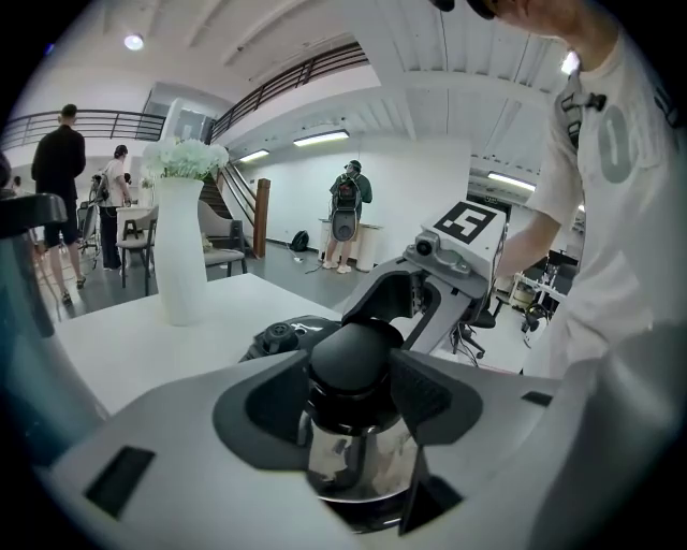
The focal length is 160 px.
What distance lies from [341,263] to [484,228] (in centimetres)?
235.4

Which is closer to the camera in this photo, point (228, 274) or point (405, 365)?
point (405, 365)

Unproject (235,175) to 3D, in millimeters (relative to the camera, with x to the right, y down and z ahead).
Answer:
(-2441, -2149, 2814)

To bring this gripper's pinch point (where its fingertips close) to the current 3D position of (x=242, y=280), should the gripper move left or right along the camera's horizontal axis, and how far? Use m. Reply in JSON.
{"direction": "left", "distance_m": 0.319}

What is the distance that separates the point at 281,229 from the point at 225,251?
10.892ft

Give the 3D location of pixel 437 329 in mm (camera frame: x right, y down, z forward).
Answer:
(74, 46, 121)

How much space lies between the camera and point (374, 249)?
8.346ft

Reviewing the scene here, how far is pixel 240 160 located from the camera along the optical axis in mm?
3391

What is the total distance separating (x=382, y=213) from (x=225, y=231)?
7.848 ft

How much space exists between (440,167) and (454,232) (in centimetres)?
294.2

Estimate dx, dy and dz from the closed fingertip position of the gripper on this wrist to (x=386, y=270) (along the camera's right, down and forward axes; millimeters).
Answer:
(38, -58, 78)

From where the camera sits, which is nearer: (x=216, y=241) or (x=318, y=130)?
(x=216, y=241)

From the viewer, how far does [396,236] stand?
8.741ft

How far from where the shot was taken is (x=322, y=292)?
176.1 centimetres

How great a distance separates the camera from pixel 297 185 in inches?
132.35

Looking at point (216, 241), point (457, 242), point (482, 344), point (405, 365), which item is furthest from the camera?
point (482, 344)

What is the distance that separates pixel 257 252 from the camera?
2.456m

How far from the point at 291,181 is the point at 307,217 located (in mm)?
1051

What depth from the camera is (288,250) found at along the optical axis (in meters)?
3.304

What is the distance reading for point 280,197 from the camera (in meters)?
3.632

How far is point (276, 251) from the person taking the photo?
3091 millimetres

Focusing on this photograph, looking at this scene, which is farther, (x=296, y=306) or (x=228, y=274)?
(x=228, y=274)

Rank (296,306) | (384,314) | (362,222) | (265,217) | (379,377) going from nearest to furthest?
(379,377), (384,314), (296,306), (265,217), (362,222)

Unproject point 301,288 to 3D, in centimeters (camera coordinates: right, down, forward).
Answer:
(-52.3, 16.2, 178.2)

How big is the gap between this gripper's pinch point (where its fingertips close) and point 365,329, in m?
0.037

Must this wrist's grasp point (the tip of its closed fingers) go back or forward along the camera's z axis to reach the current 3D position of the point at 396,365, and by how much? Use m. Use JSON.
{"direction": "back", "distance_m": 0.027}

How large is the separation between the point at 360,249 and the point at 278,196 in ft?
8.859
